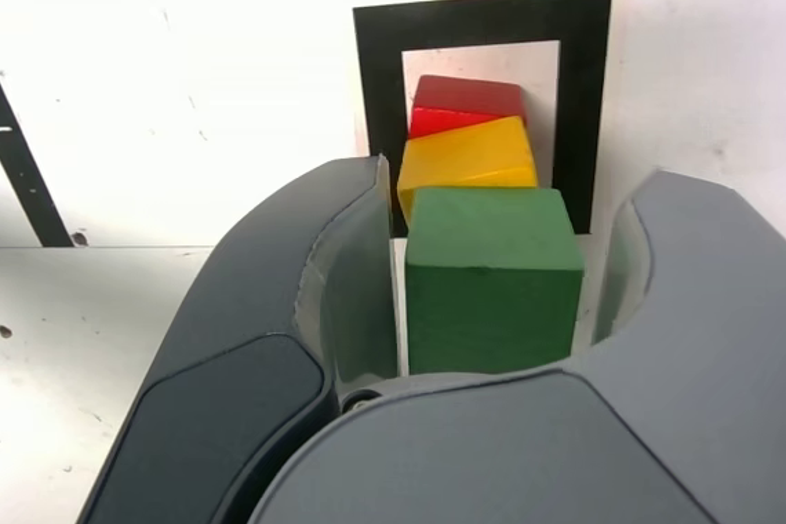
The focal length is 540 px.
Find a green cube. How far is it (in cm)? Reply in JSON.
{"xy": [483, 324], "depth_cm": 12.2}
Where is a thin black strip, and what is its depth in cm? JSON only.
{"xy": [25, 166], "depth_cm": 26.9}
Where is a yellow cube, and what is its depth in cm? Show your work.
Location: (488, 155)
Edge pixels: (398, 182), (528, 148)
Size in pixels = √((528 − 398)² + (182 − 148)²) = 134 px
True size ≈ 4.0 cm
Depth = focal length × true size ÷ size in pixels = 540 × 4.0 ÷ 134 = 16.1 cm
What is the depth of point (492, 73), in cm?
21.7
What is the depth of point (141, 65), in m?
0.23
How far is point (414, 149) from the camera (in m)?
0.18
